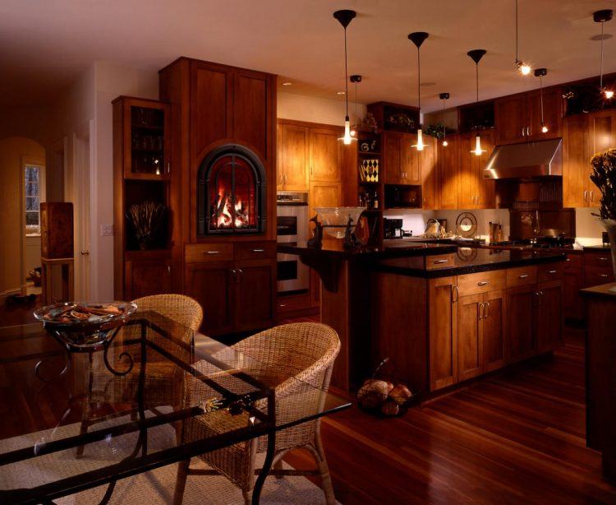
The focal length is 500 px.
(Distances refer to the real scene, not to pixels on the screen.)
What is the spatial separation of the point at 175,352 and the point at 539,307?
10.2ft

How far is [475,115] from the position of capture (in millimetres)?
7051

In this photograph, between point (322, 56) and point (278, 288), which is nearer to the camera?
point (322, 56)

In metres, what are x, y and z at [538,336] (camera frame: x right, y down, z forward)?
(1.85, 0.68, 4.02)

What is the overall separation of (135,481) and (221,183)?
3177mm

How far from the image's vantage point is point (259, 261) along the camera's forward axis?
16.9 ft

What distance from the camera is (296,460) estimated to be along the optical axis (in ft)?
8.45

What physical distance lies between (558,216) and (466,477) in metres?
4.87

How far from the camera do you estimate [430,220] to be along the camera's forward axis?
25.8 feet

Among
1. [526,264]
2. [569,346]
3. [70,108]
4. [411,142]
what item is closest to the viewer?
[526,264]

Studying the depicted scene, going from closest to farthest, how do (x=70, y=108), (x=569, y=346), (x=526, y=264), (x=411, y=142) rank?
1. (x=526, y=264)
2. (x=569, y=346)
3. (x=70, y=108)
4. (x=411, y=142)

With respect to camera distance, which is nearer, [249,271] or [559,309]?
[559,309]

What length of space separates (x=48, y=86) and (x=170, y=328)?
490cm

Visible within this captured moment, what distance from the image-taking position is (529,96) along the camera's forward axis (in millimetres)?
6215

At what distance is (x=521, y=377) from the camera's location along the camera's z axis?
3.84 meters

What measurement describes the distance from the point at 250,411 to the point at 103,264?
4.05 m

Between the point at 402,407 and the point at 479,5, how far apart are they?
291 centimetres

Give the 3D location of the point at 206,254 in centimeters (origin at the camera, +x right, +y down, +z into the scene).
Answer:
(-98, 2, 482)

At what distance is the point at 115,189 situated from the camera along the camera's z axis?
495 centimetres

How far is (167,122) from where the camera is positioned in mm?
4828

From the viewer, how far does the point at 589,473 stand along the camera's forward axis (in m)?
2.39

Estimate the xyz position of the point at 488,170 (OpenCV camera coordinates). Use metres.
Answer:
(2.34, -1.06, 6.48)

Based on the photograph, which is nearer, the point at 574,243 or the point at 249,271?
the point at 249,271
